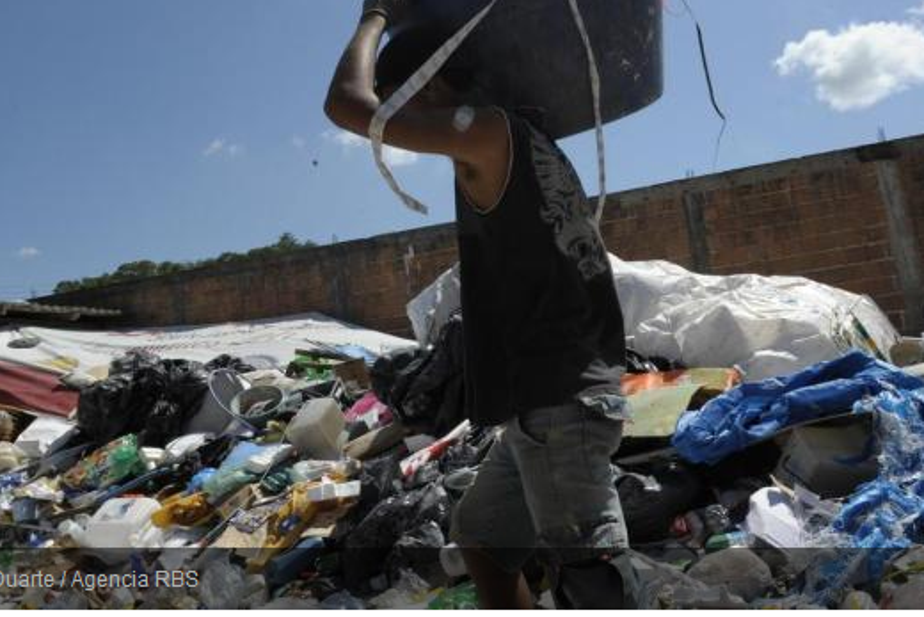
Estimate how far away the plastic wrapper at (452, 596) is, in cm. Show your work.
Edges: (427, 606), (478, 606)
Real size ≈ 16.3 cm
Size in pixels = 478 - 427 = 51 px
Focal length ≈ 860 px
Distance = focal length × real size / size in pixels = 860 × 16.3 / 51 = 274.9 cm
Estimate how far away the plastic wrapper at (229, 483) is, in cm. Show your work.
Edges: (210, 501), (254, 474)
Real size ≈ 24.4 cm
Size in pixels = √((254 - 210)² + (501 - 474)²) = 52 px
Distance = focal length × real size / size in pixels = 860 × 24.4 / 52 = 403.5 cm
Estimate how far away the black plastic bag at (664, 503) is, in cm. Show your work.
Edges: (617, 489), (707, 489)
Real size ≈ 31.7 cm
Size in pixels = 707 - 617 = 90 px
Distance = focal length × real size / size in pixels = 860 × 31.7 / 90 = 302.9 cm
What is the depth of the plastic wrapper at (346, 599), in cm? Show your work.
Edges: (320, 602), (364, 602)
Real size ≈ 15.6 cm
Size in pixels = 364 - 320 = 44 px
Distance = focal length × real size / size in pixels = 860 × 15.6 / 44 = 304.9 cm
